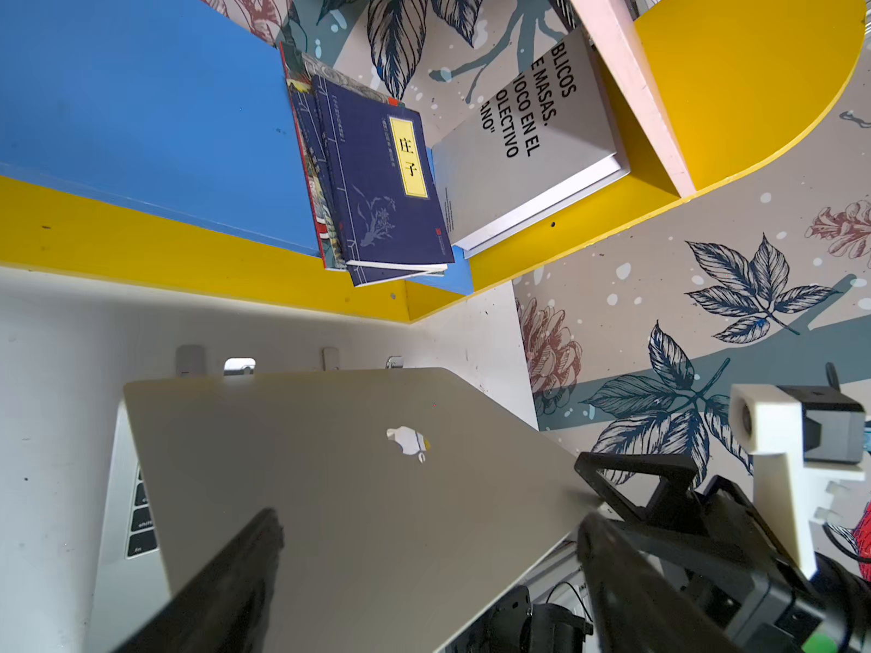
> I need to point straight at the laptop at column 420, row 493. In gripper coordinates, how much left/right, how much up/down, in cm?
0.8 centimeters to the left, 9.8 centimeters down.
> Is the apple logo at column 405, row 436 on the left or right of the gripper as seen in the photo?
Left.
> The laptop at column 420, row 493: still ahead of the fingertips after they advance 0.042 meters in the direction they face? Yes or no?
Yes.
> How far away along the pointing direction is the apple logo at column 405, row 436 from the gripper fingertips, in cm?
Approximately 14.4 centimeters.
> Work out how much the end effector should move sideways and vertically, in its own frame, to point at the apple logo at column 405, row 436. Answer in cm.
2.1 centimeters to the left, 10.8 centimeters down.
